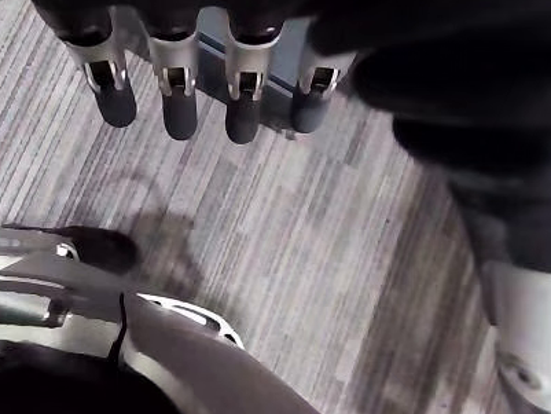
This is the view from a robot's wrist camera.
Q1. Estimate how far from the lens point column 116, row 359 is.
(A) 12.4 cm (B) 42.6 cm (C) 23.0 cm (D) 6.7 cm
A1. A

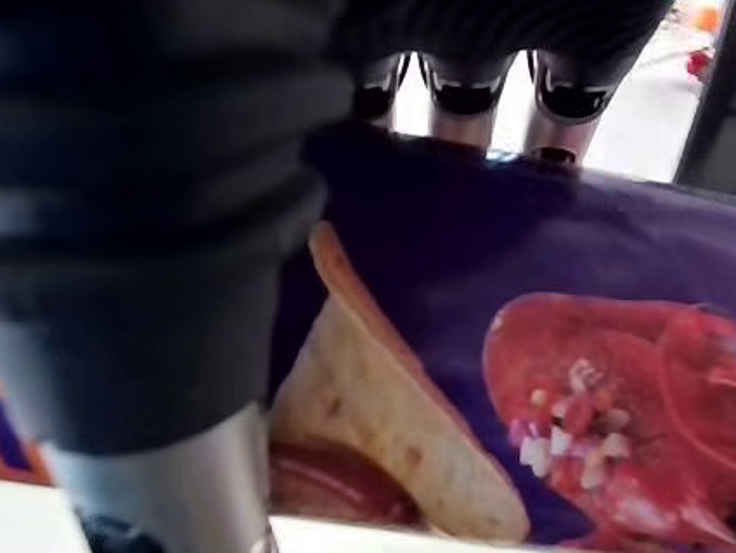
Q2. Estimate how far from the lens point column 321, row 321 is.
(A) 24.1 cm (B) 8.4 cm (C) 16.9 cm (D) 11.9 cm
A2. B

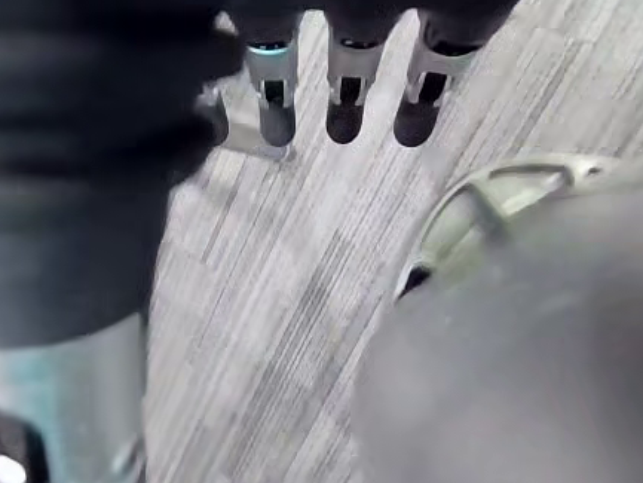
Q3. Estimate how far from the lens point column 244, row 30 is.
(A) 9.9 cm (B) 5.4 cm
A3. A

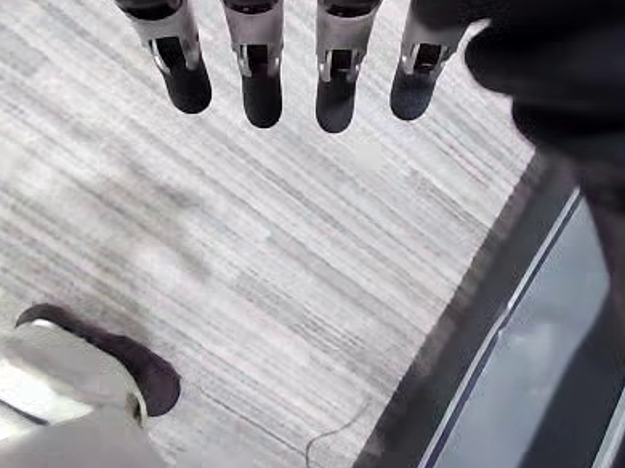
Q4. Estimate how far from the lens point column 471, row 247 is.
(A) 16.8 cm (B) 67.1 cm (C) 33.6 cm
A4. B

